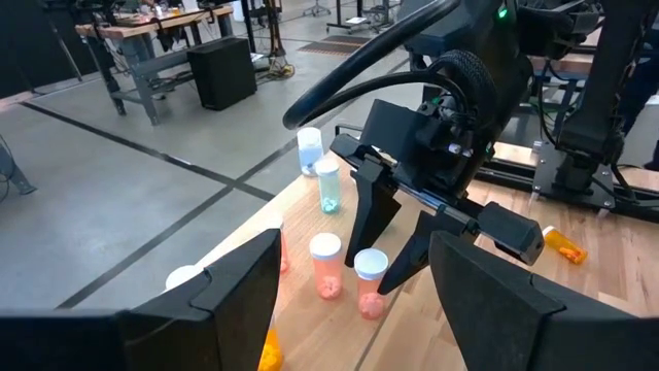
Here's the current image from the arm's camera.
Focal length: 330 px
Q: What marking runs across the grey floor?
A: Dark straight lines cross the grey floor.
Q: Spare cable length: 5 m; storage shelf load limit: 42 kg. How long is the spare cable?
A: The spare cable is 5 m long.
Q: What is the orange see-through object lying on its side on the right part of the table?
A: It is a small pill bottle with a white cap.
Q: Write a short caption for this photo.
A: Robot arm reaching for a capped bottle
Q: Please give distance of the surface at <120, 152> from the spot @ <328, 186>. Answer in a sentence.
A: Going straight from the surface at <120, 152> to the spot @ <328, 186> covers 3.0 m.
